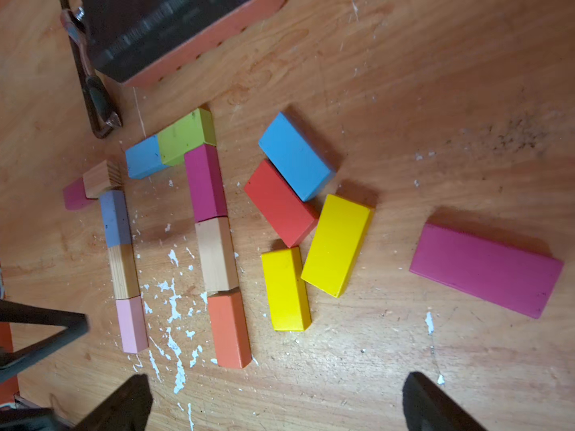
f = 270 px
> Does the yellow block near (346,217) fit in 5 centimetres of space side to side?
Yep.
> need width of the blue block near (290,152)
Around 2.8 centimetres.
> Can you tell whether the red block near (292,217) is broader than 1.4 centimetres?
Yep.
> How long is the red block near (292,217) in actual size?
Around 6.3 centimetres.
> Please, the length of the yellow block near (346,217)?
Around 6.0 centimetres.
